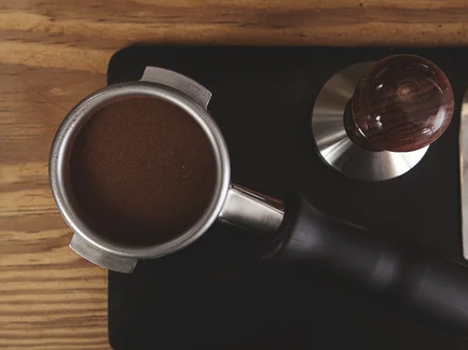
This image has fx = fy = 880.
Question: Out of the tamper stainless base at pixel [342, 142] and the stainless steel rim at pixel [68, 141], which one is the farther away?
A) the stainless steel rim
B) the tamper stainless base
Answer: B

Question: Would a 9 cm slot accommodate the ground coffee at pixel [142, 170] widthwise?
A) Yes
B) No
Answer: A

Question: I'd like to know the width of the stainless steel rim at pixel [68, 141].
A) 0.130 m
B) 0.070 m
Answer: B

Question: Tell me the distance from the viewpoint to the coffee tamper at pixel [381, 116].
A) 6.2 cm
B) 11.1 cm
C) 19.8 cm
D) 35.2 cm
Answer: D

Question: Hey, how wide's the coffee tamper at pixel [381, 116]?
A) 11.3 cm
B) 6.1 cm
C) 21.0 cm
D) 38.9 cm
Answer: B

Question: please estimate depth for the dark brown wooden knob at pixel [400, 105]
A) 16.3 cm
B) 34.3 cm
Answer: B

